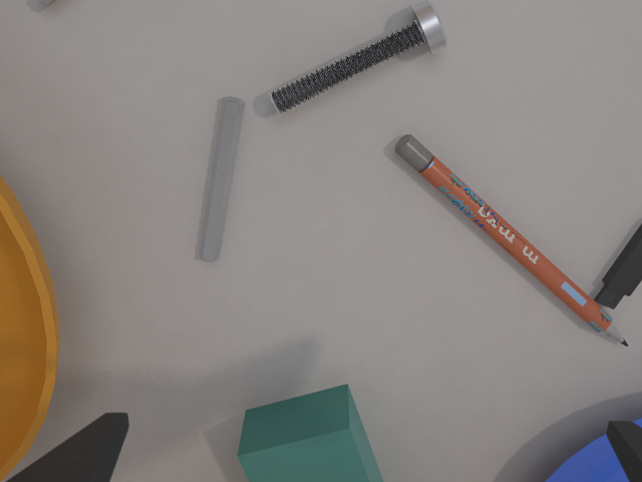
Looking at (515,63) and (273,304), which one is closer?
(515,63)

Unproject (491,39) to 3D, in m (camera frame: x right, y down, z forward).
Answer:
(0.053, -0.063, 0.208)

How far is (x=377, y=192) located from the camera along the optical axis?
228 millimetres

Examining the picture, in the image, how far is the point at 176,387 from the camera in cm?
26.1

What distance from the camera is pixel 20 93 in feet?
0.71

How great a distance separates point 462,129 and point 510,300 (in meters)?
0.07

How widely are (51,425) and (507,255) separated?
0.629ft

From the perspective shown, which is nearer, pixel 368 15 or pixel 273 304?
pixel 368 15

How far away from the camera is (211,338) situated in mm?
252

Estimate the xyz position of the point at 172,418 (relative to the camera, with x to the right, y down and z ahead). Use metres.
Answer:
(-0.060, 0.071, 0.266)

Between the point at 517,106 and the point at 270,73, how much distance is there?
0.08 meters

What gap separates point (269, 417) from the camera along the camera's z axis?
25.5 centimetres

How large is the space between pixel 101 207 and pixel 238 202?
48mm

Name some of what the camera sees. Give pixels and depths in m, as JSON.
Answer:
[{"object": "plug", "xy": [634, 262], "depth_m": 0.231}, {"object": "pen", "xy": [506, 236], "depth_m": 0.226}, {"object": "bolt", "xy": [365, 57], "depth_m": 0.201}]

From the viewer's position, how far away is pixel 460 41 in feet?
0.69

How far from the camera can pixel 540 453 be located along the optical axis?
0.888ft

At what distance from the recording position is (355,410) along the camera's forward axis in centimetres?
25.9
